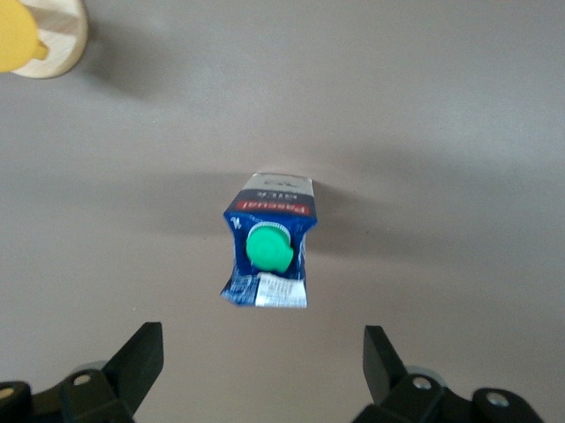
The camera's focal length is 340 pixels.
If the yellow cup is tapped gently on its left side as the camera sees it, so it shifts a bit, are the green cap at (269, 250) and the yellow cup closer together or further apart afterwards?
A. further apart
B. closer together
B. closer together
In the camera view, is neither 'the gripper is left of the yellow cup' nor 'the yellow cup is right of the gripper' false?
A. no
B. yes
A. no
